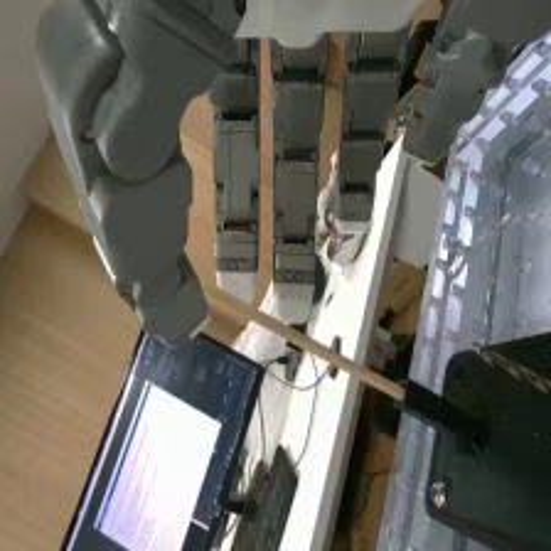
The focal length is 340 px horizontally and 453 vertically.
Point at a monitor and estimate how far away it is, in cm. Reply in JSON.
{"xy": [166, 466], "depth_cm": 81.5}
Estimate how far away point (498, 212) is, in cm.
22.7
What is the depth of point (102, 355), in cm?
242.5
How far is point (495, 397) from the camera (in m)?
0.166
